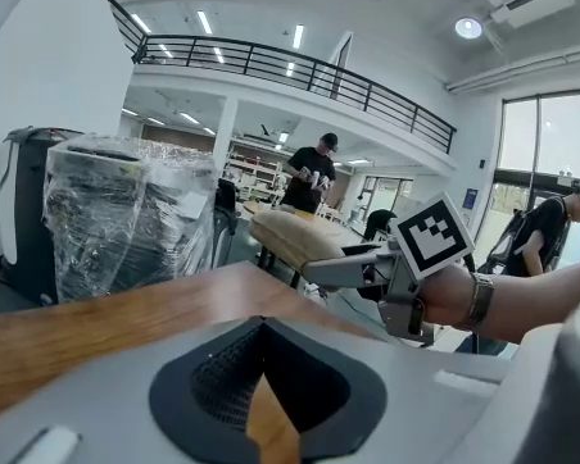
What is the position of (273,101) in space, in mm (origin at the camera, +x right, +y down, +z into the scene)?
(-243, -2407, 3152)

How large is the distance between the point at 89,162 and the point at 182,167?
26.0 cm

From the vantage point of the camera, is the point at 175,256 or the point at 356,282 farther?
the point at 175,256

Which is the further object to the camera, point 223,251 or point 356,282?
point 223,251

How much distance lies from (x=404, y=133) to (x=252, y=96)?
315.7cm

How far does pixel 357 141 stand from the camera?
13.743 ft

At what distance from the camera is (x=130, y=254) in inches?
17.47

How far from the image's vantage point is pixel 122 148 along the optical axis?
0.406 metres

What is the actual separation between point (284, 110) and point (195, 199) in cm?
345.6

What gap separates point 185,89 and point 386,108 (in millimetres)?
4128

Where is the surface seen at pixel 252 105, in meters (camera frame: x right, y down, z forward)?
(-0.688, -2.484, 3.321)

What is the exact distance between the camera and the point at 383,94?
3467 millimetres

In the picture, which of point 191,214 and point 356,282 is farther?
point 191,214

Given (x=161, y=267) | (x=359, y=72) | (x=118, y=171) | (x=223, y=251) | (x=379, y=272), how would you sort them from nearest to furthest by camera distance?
(x=379, y=272), (x=118, y=171), (x=161, y=267), (x=223, y=251), (x=359, y=72)

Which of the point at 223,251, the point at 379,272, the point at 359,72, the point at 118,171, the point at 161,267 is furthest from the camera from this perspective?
the point at 359,72

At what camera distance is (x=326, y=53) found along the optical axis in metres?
3.820

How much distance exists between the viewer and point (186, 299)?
15.33 inches

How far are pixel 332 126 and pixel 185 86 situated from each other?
295.3cm

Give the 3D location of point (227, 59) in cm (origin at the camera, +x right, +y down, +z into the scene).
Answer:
(-114.9, -349.1, 295.4)

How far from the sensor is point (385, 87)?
3.372 m

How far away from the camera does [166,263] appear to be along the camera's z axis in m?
0.527

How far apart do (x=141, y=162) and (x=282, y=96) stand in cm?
361.9

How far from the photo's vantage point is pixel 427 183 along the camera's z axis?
4.547 metres
